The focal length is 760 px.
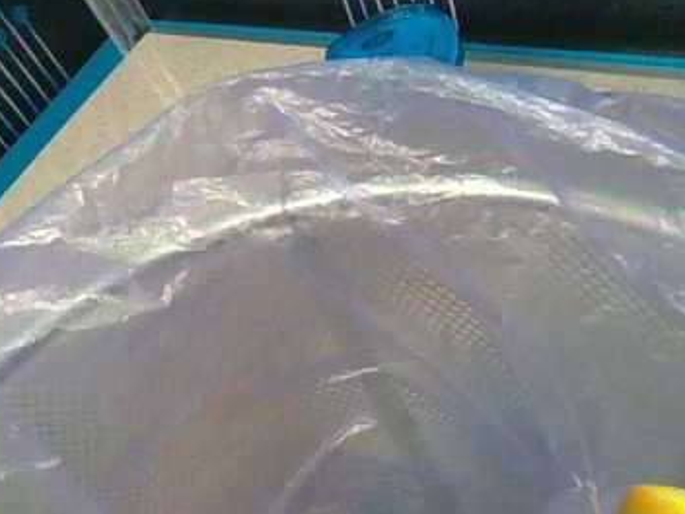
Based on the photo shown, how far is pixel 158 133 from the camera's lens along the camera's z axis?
0.600ft

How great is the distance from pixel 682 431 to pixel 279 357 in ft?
0.357

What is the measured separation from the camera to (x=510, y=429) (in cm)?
23.9

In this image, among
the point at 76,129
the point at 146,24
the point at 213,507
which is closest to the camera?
the point at 213,507

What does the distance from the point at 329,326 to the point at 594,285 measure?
0.080 meters

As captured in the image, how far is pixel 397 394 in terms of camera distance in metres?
0.245

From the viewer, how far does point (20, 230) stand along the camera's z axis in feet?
0.595

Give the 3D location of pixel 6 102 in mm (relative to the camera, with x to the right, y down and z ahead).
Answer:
(-366, -168, 800)

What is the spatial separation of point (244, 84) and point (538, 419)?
12.9 cm

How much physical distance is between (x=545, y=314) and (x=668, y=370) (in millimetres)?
29

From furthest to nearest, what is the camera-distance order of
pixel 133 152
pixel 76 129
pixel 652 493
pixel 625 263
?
1. pixel 76 129
2. pixel 133 152
3. pixel 625 263
4. pixel 652 493

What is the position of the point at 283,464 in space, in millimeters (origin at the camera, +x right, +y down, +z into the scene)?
(-21, 72, 265)

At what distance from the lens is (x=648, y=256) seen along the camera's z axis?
0.156m

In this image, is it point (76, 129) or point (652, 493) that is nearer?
point (652, 493)

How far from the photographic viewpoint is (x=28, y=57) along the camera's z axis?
0.808m

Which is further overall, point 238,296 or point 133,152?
point 238,296

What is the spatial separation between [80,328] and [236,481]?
94mm

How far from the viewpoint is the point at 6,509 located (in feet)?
0.664

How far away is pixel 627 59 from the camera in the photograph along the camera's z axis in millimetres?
586

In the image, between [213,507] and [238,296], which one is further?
[213,507]

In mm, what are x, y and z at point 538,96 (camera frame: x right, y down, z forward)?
(39, -33, 157)

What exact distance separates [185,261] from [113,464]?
2.88 inches

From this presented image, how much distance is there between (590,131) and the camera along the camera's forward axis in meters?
0.151
